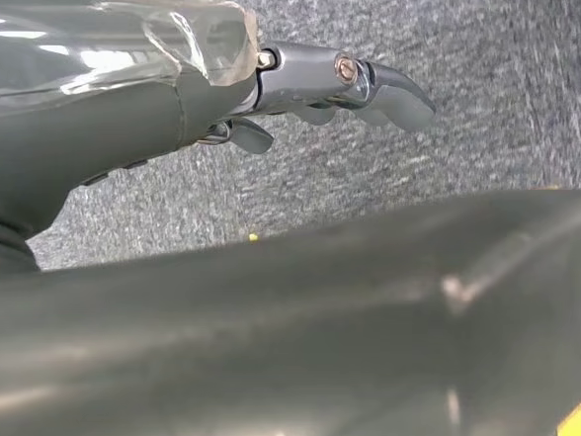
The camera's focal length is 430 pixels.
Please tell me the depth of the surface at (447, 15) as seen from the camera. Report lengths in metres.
0.176 m

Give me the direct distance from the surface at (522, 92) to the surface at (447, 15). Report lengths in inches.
1.8 in

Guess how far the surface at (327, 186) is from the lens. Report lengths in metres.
0.217 m

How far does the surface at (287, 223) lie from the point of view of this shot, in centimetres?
23.2 cm

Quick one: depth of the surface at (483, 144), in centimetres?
17.8 cm

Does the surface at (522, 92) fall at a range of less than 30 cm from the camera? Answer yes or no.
Yes

